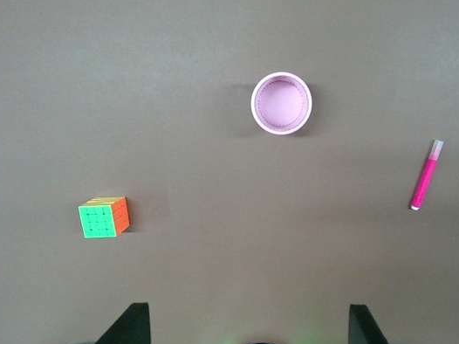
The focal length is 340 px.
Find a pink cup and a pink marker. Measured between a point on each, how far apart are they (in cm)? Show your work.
Pink cup: at (282, 102), depth ~ 58.6 cm
Pink marker: at (425, 174), depth ~ 61.7 cm
Difference in the image plane ~ 29.0 cm
Depth difference = 61.7 - 58.6 = 3.1 cm
Straight-line distance = sqrt(difference in the image plane**2 + depth difference**2) = sqrt(29.0**2 + 3.1**2) = 29.2 cm
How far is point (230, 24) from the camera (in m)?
0.562
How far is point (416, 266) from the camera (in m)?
0.673
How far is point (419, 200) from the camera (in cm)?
62.6
